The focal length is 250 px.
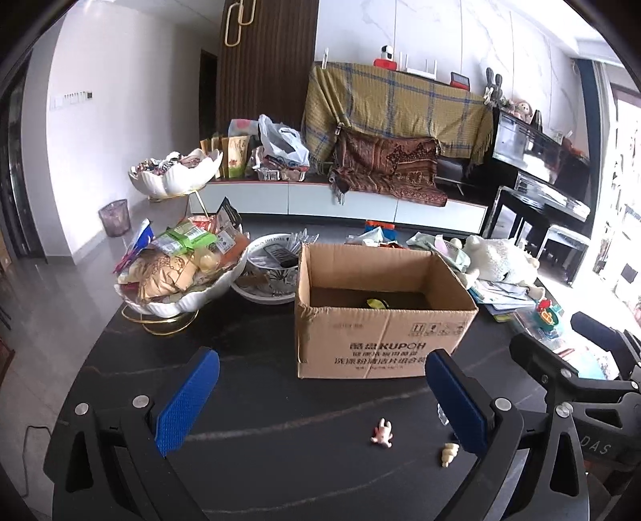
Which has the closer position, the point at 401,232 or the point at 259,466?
the point at 259,466

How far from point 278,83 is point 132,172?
4.768ft

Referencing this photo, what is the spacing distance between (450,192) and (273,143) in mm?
1199

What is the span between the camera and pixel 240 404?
0.313 m

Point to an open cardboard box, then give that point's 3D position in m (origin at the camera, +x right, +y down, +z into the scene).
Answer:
[381, 345], at (0.077, 0.085, 0.303)

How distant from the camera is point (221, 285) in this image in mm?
369

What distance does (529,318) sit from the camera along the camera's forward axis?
1.398 ft

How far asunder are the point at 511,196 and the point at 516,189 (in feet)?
1.888

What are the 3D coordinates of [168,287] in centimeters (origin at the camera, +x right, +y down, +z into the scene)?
(-23.4, 1.4, 32.8)

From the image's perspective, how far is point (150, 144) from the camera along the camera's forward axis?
198.3 centimetres

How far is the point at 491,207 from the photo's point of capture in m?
1.342

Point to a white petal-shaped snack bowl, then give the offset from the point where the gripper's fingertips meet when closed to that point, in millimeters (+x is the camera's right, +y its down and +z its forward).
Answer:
[180, 297], offset (-209, -7, 197)

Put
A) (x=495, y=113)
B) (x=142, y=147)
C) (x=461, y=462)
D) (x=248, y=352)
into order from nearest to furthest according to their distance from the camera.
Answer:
(x=461, y=462) < (x=248, y=352) < (x=495, y=113) < (x=142, y=147)

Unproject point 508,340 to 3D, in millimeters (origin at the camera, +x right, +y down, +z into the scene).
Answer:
(421, 137, 425)

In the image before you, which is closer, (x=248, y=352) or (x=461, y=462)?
(x=461, y=462)

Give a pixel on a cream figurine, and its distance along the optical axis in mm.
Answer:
(449, 454), 240 mm

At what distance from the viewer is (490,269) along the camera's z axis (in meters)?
0.512

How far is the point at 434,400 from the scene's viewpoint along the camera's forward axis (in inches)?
12.94

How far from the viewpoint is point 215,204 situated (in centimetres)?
140.0

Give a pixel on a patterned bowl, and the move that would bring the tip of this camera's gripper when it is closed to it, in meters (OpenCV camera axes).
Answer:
[269, 277], offset (-0.100, -0.038, 0.340)

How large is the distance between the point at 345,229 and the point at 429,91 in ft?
3.615
